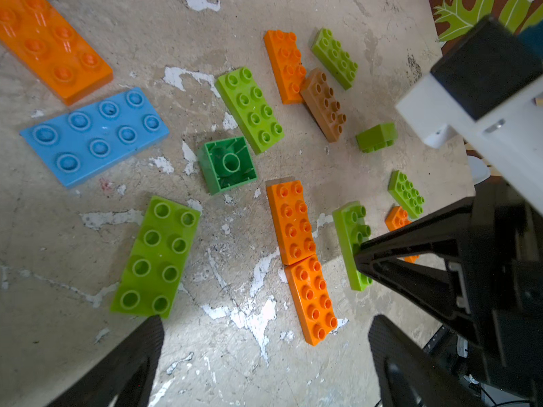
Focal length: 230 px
If you scanned the image starting at its left edge, which would you reach last, the tan-brown brick at (x=323, y=104) or the upturned dark green square at (x=229, y=164)?
[1] the tan-brown brick
[2] the upturned dark green square
1
Hauling the upturned dark green square at (x=229, y=164) over to the tan-brown brick at (x=323, y=104), which side of the upturned dark green square at (x=229, y=164) is the leading side, right or left?
[1] right
[2] left
1
Would someone who claims the blue plate at (x=94, y=136) lies right of the image centre be mistaken?
[1] no
[2] yes
2
